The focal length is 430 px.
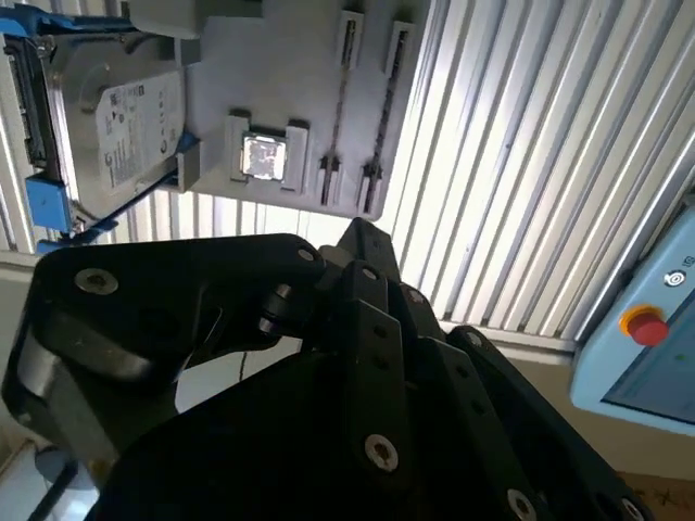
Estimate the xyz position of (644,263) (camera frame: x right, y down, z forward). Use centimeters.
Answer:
(26.5, 0.3, 37.9)

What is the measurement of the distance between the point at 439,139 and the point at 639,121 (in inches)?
6.16

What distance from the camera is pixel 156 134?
0.967 ft

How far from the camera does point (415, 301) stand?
0.411ft

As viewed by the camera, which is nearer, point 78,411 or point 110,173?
point 78,411

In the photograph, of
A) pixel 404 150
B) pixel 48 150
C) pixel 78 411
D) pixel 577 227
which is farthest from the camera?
pixel 577 227

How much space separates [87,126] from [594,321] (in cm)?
45.9

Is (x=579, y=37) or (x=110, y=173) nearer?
(x=110, y=173)

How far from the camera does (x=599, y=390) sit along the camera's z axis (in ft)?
1.439

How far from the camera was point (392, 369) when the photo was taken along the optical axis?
8.3cm

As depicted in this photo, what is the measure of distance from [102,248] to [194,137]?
11.45 inches

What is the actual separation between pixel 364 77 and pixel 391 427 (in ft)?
0.977

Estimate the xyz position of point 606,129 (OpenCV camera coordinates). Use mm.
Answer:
(207, -104, 339)

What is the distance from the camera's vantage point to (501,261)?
0.402 meters

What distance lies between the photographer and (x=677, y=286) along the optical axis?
0.372 m

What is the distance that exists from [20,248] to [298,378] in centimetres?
46.0

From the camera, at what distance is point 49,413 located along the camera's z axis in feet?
0.232

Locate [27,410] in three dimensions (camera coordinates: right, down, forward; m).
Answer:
(-0.056, 0.027, 0.075)

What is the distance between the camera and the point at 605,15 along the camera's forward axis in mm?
301

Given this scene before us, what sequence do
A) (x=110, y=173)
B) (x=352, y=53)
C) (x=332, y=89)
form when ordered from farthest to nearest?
1. (x=332, y=89)
2. (x=352, y=53)
3. (x=110, y=173)

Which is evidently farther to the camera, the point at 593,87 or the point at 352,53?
the point at 593,87

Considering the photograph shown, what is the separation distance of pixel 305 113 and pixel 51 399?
11.73 inches

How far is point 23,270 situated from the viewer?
0.425 metres
